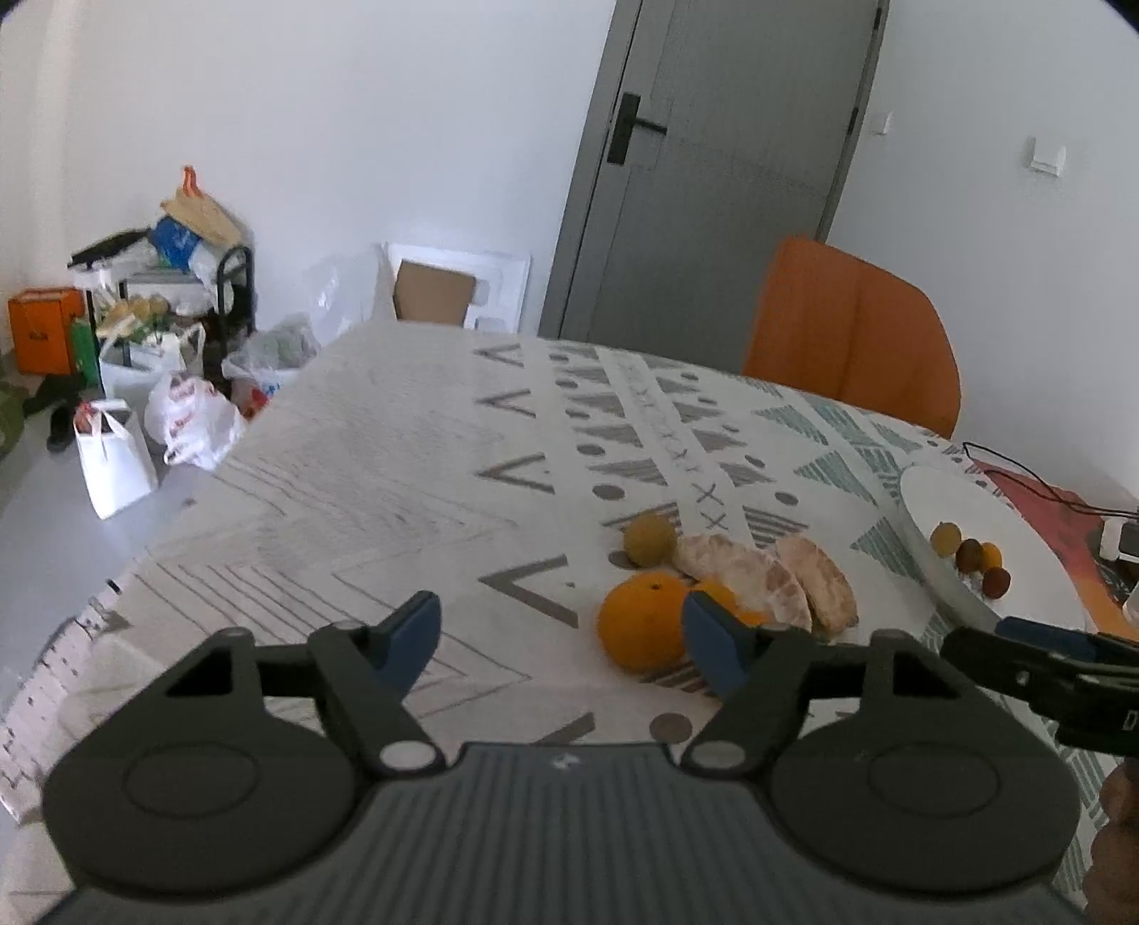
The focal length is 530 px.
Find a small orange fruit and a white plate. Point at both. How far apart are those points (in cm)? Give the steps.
Small orange fruit: pixel (638, 617), depth ≈ 20.0 cm
White plate: pixel (959, 496), depth ≈ 36.5 cm
Gap across the image ≈ 31.3 cm
Depth gap = 36.5 - 20.0 = 16.5 cm
Total distance = √(gap across the image² + depth gap²) = √(31.3² + 16.5²) = 35.4 cm
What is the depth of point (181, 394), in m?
1.099
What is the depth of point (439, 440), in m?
0.314
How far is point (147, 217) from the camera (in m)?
1.248
